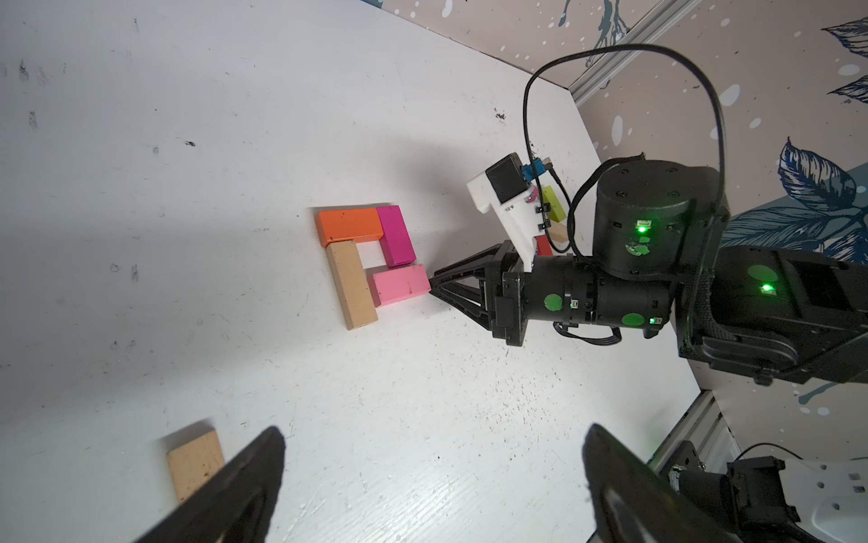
Horizontal alignment with the wood block at (345, 261) requires moving which way, left or right? -> Left
How far to go forward till I'm level with the pink block at (399, 253)? -> 22.1 cm
Tell me the sideways offset of the pink block at (399, 253) relative to the end effector. -> Left 3.3 cm
How far ahead of the fingertips, along the gripper's axis, is the wood block at (345, 261)? -> 18.8 cm
